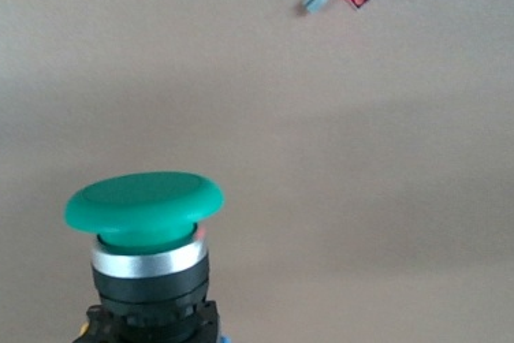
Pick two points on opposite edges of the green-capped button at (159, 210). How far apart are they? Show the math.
Real size ~ 3.7 cm
Endpoints: (64, 217), (220, 207)
Apparent size = sqrt((220 - 64)**2 + (217 - 207)**2) = 156 px
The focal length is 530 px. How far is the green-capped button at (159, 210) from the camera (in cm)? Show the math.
Distance from the camera = focal length * real size / apparent size = 530 * 3.7 / 156 = 12.6 cm
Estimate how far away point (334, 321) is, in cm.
26.5
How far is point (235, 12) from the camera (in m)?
0.222
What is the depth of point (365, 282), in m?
0.257
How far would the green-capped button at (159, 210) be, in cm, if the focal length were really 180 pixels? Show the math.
Distance from the camera = focal length * real size / apparent size = 180 * 3.7 / 156 = 4.3 cm
